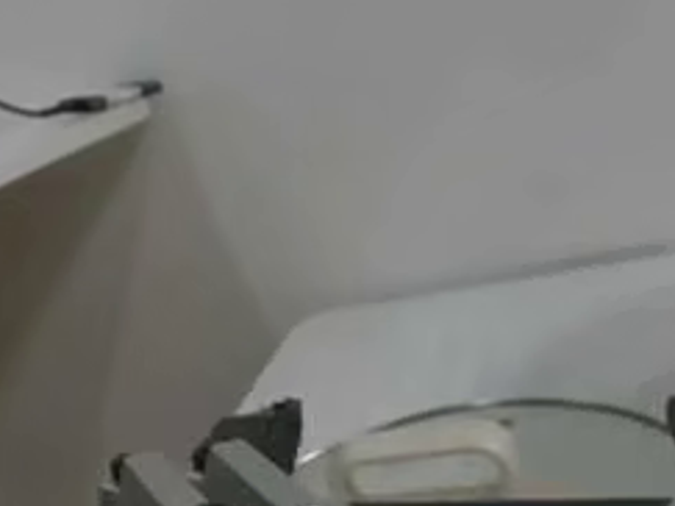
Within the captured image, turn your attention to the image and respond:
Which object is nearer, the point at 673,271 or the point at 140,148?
the point at 673,271

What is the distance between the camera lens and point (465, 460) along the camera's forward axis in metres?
0.411

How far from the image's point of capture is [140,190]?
2.676 feet

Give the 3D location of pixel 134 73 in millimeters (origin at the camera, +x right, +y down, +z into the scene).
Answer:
(-168, -151, 781)

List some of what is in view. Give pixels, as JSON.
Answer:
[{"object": "cover", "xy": [459, 449]}]

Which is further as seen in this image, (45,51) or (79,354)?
(79,354)

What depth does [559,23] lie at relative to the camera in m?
0.681

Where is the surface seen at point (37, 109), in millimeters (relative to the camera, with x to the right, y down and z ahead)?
(-255, -124, 810)

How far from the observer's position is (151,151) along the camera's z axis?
2.627 ft

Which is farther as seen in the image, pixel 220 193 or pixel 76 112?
pixel 220 193

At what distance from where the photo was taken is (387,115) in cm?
73.9

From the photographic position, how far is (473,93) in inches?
28.16

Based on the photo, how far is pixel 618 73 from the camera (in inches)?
26.87

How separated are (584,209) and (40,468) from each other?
0.591 m

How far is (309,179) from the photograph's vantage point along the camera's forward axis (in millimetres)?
775

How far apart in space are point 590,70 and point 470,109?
99 mm

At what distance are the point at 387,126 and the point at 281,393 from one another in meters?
0.232

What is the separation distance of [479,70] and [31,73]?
15.10 inches
